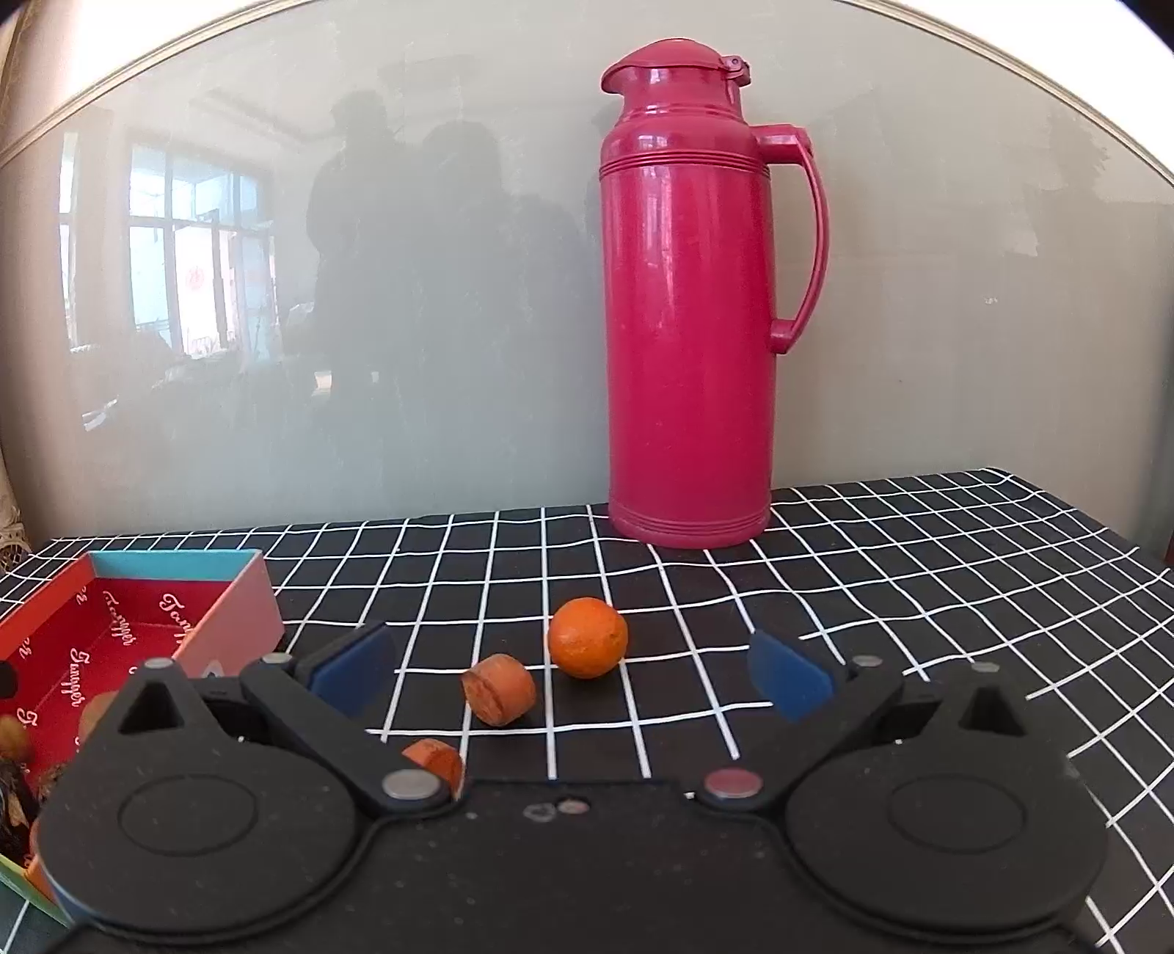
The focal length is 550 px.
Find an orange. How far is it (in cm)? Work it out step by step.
Pixel: (588, 634)
Opposite edges: (562, 670), (610, 606)
Span in pixels = √((610 − 562)² + (670 − 606)²) = 80 px
Actual span ≈ 3.8 cm
Distance from the camera = focal length × actual span ÷ span in pixels = 550 × 3.8 ÷ 80 = 26.1 cm
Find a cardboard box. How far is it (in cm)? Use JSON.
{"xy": [111, 610], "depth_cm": 28.2}
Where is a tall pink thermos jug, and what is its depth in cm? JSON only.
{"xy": [695, 332], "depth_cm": 34.7}
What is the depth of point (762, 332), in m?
0.352
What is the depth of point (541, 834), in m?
0.049
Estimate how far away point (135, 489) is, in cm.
46.8
